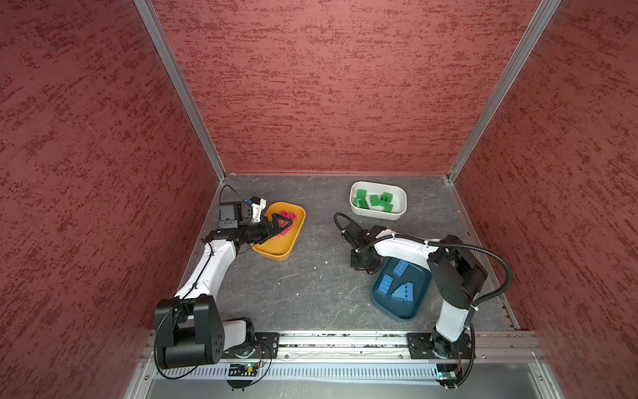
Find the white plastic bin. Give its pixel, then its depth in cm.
(399, 202), 113.2 cm
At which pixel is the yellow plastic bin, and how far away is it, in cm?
(286, 244), 100.2 cm
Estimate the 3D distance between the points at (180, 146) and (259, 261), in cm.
54.2
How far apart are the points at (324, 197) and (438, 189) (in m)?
0.571
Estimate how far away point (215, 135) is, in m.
1.105
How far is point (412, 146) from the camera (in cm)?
114.7
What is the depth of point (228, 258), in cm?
57.0
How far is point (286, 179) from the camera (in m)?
1.235
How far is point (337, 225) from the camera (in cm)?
78.8
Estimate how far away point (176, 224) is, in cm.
90.5
